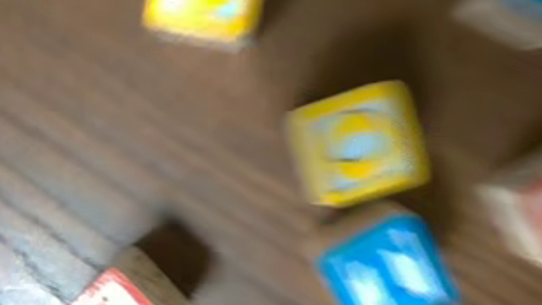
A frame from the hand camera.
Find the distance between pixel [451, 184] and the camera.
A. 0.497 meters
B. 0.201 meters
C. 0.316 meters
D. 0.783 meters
B
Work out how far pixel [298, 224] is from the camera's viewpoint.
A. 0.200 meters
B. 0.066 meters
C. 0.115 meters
A
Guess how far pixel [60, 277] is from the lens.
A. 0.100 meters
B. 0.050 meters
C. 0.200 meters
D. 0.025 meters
C
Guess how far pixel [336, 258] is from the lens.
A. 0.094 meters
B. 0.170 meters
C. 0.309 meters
B
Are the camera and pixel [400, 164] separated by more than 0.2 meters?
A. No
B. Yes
A
